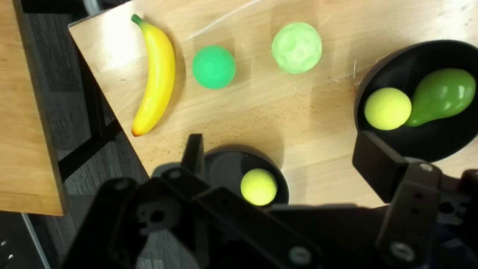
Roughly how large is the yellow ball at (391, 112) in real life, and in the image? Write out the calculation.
Actual size ≈ 5.6 cm
Edges: (372, 93), (403, 124)
Size in pixels = √((403 − 372)² + (124 − 93)²) = 44 px
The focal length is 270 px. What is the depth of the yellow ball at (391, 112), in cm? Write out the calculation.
Depth = focal length × actual size ÷ size in pixels = 270 × 5.6 ÷ 44 = 34.4 cm
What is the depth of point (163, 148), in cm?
47.1
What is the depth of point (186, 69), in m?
0.42
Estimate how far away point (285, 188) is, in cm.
40.4
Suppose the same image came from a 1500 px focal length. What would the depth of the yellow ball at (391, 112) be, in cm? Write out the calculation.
Depth = focal length × actual size ÷ size in pixels = 1500 × 5.6 ÷ 44 = 190.9 cm
